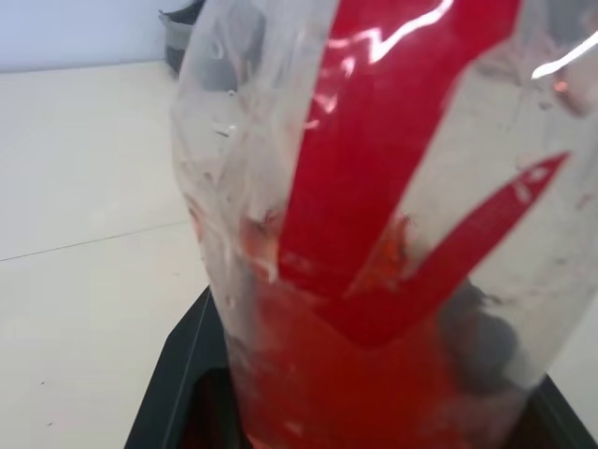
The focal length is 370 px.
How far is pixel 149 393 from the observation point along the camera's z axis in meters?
0.06

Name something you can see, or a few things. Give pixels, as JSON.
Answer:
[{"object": "red drink", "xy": [371, 280]}]

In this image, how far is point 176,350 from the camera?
6.8 centimetres

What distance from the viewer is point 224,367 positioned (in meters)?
0.06

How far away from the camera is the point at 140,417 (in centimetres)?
5.7

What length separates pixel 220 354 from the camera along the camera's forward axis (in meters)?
0.07

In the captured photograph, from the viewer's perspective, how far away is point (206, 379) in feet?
0.20
